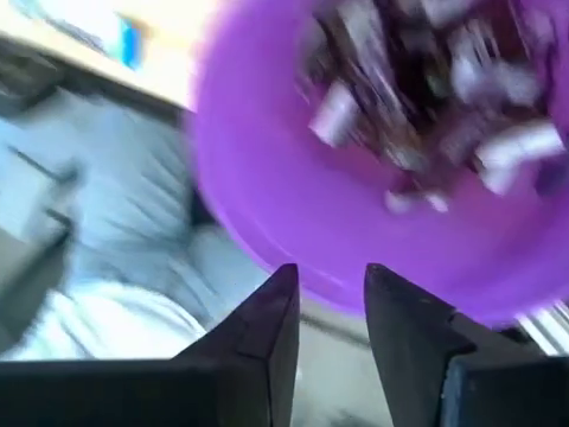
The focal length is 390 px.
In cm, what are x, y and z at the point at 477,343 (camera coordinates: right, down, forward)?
(3.1, 2.1, 6.1)

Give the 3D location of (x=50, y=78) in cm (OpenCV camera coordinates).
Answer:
(-16.5, -9.5, 27.5)

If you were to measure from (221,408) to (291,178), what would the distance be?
148mm

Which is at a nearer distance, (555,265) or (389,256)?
(555,265)

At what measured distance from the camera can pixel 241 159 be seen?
0.161 meters

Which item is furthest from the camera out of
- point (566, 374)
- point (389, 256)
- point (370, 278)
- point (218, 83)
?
point (389, 256)

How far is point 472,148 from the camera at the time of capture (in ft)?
0.540

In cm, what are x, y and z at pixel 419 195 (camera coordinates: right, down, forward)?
(6.7, -0.9, 18.9)

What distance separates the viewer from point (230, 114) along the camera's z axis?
0.147 m

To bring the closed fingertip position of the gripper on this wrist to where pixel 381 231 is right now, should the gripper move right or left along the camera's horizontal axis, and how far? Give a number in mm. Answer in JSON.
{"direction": "right", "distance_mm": 33}

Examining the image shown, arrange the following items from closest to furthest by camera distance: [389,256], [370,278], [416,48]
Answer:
[370,278]
[416,48]
[389,256]

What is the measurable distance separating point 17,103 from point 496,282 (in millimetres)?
304

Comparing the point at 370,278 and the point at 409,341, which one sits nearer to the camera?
the point at 409,341

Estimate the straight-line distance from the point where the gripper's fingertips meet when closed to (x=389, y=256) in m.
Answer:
0.085

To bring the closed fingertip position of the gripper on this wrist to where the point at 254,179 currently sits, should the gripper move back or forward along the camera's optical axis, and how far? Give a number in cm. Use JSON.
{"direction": "forward", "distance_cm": 5.9}

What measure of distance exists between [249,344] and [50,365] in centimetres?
3.1

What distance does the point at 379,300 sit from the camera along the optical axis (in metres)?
0.087

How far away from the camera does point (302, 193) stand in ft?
0.600

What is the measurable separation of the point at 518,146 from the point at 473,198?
1.29 inches

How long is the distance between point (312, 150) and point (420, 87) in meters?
0.055

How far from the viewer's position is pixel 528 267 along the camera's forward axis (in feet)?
0.518

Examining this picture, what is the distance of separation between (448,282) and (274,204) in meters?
0.088

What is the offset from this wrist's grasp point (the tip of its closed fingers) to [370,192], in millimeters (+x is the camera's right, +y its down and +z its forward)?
(28, -29, 84)

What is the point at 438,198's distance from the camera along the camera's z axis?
18.7 centimetres

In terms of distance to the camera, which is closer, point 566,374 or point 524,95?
point 566,374

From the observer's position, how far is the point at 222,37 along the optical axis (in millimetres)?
118

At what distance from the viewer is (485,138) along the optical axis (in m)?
0.159
